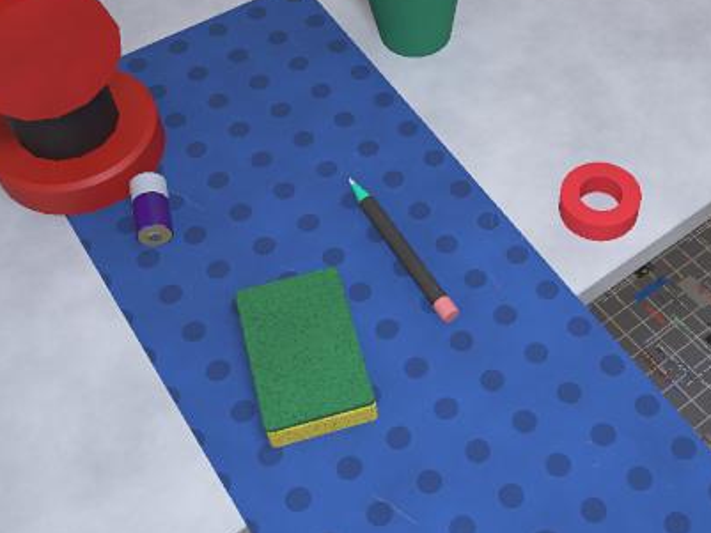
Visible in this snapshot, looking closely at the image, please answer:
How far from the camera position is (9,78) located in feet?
2.248

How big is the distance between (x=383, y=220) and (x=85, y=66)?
0.737 ft

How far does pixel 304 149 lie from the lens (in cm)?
81.6

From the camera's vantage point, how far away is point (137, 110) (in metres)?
0.806

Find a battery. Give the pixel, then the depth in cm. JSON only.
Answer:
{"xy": [151, 209], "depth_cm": 76.3}

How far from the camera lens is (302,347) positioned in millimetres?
682

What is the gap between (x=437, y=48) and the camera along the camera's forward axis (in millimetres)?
860

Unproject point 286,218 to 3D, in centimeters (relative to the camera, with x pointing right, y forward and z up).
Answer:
(-5.0, 78.0, 3.6)

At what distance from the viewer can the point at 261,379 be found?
0.672 metres

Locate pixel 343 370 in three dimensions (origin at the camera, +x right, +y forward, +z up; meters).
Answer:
(-0.007, 0.670, -0.068)

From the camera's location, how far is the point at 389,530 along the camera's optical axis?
0.636m

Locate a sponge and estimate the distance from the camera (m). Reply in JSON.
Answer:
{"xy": [305, 356], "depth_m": 0.678}

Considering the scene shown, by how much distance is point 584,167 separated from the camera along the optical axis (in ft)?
2.484
